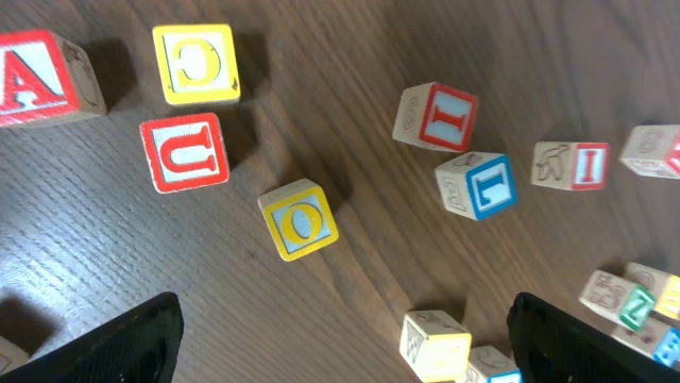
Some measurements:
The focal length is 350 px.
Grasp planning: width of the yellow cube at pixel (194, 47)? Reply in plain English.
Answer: The yellow cube at pixel (194, 47) is roughly 1.2 inches across.
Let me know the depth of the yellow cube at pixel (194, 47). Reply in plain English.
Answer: Relative to the camera, the yellow cube at pixel (194, 47) sits at a depth of 5.5 inches.
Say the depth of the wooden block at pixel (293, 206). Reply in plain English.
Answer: The scene depth at the wooden block at pixel (293, 206) is 6.3 inches.
